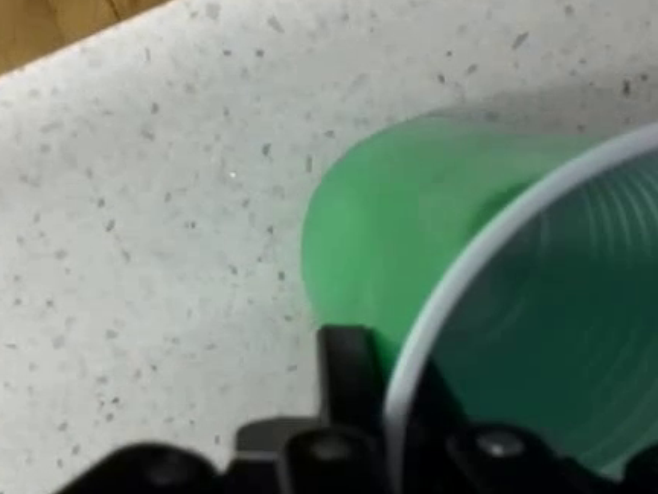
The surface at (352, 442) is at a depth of 13.0 centimetres.
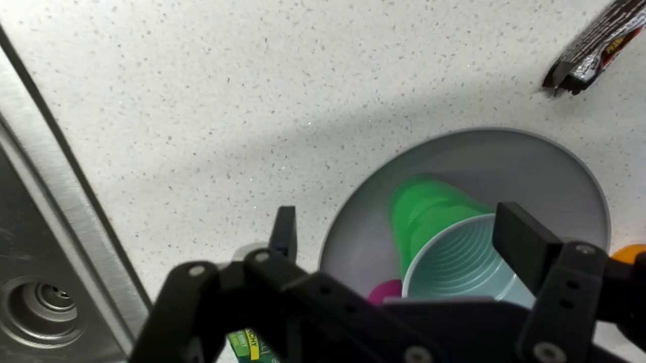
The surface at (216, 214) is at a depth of 31.2 centimetres.
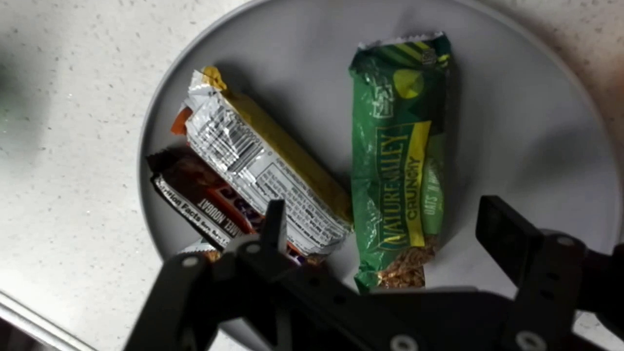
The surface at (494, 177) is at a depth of 18.3 centimetres.
